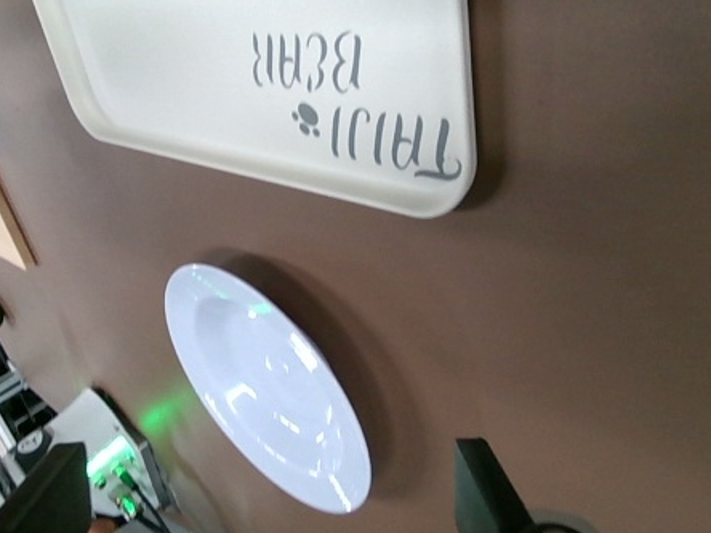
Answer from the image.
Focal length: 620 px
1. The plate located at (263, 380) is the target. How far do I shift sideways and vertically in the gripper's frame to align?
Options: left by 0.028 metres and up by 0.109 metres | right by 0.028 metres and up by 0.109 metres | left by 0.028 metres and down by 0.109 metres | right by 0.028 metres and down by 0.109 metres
left by 0.028 metres and down by 0.109 metres
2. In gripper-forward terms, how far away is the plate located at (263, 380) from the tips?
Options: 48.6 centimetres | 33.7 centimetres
33.7 centimetres
